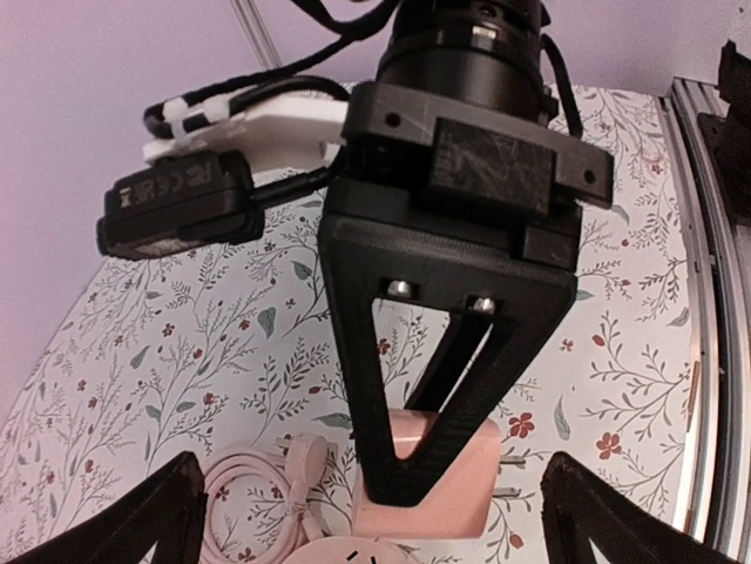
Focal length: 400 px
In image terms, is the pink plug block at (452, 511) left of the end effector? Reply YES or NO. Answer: NO
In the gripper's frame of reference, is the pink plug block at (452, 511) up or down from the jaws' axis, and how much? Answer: Move 26 millimetres down.
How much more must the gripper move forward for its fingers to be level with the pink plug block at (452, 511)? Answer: The pink plug block at (452, 511): 6 millimetres.
